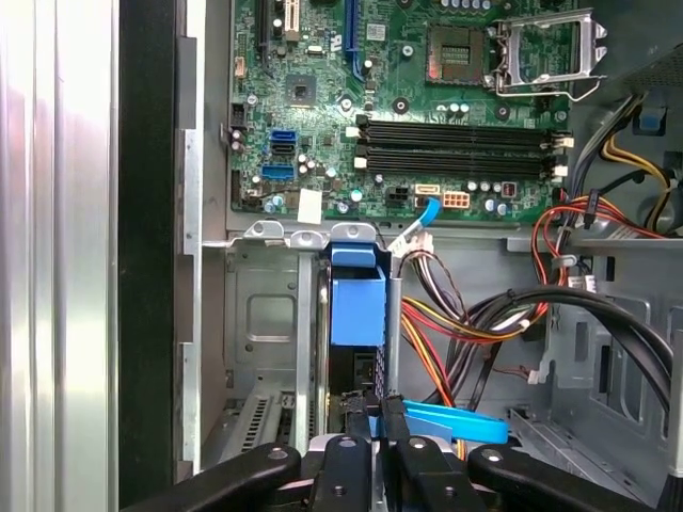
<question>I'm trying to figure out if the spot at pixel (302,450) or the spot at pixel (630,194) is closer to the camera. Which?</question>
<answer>The spot at pixel (302,450)</answer>
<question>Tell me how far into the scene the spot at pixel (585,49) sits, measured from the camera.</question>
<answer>Approx. 0.285 metres</answer>
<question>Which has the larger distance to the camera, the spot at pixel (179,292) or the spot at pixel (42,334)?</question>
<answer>The spot at pixel (42,334)</answer>
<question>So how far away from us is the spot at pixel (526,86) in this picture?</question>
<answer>Approx. 0.303 metres</answer>
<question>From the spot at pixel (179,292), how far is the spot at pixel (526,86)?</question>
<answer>Approx. 0.282 metres</answer>
